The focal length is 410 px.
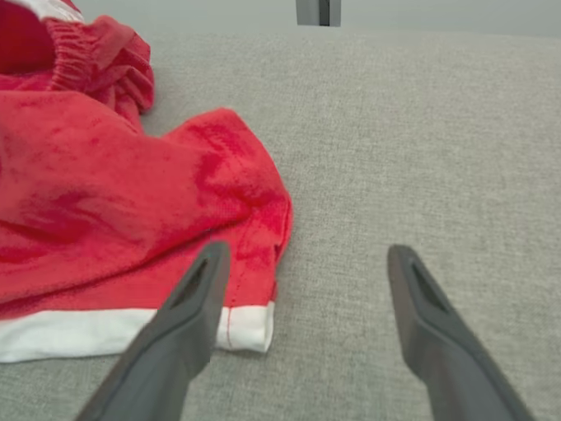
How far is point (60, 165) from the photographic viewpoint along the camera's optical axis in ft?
0.474

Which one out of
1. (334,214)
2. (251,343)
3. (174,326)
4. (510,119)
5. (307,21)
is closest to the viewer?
(174,326)

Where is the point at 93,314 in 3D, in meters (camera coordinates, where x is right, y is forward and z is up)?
(-0.067, 0.146, -0.037)

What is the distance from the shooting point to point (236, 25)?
2.224 feet

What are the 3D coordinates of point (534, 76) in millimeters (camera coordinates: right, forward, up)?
(171, 261, 91)

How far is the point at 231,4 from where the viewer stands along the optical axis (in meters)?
0.659

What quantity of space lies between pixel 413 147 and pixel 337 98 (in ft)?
0.215

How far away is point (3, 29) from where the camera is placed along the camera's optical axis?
0.616 feet

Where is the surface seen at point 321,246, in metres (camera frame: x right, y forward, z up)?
(0.017, 0.167, -0.015)

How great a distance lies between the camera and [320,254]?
165 mm

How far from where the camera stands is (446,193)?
182mm

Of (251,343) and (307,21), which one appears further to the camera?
(307,21)

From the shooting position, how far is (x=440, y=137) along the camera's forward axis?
212mm

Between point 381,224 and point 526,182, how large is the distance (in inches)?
3.04

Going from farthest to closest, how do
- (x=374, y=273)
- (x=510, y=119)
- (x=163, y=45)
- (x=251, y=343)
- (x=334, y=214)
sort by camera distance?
(x=163, y=45)
(x=510, y=119)
(x=334, y=214)
(x=374, y=273)
(x=251, y=343)

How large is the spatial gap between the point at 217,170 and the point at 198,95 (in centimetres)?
11.6

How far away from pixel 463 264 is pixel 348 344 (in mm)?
58

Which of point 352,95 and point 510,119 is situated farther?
point 352,95

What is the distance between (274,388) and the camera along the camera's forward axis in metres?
0.131

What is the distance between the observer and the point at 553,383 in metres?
0.120

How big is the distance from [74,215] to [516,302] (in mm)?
167

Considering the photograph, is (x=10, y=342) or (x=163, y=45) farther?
(x=163, y=45)

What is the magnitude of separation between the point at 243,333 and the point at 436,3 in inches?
24.54
